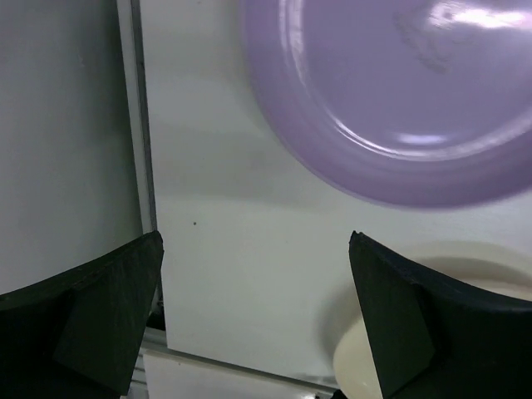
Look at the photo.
Query: Which way to the lavender plate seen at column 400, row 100 from the tool tip, left or right?
Result: right
Query: How far should the end effector advance along its axis to be level with the lavender plate in cm? Roughly is fine. Just the number.
Result: 8
